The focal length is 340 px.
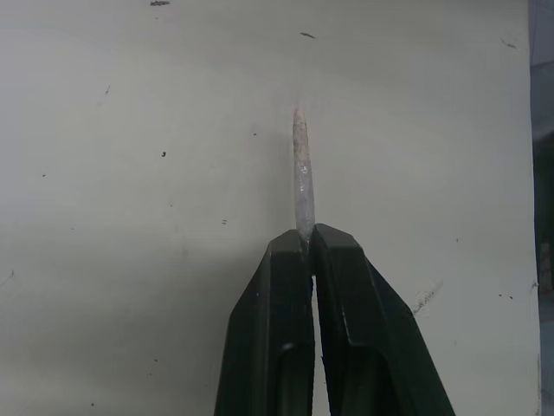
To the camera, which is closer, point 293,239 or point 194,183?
point 293,239

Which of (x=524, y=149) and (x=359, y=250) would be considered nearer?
(x=359, y=250)

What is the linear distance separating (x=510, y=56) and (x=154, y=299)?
0.18m

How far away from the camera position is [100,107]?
119 mm

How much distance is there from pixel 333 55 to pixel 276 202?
71mm

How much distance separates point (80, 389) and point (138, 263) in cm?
3.4

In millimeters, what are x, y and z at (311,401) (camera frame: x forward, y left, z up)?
(62, -6, -35)

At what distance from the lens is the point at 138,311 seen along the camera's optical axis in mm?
94

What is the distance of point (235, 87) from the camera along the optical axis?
12.8cm

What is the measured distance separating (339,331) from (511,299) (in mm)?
86

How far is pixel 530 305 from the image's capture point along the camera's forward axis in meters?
0.11

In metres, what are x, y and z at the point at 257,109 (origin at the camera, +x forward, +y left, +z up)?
(0.125, 0.007, 0.035)

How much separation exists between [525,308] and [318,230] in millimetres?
81

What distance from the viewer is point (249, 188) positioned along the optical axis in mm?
113

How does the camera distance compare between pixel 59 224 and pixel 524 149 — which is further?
pixel 524 149

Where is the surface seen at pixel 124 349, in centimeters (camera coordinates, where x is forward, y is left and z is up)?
(9.0, 4.0, -3.8)

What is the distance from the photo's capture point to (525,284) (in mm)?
116

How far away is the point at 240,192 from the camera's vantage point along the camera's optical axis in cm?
11.2

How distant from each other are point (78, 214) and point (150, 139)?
0.03m

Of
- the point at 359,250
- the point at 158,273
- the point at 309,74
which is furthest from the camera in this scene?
the point at 309,74

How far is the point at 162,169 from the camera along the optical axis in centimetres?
11.3

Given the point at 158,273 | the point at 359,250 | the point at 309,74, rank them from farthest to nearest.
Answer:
the point at 309,74
the point at 158,273
the point at 359,250

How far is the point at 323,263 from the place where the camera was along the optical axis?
7.5cm
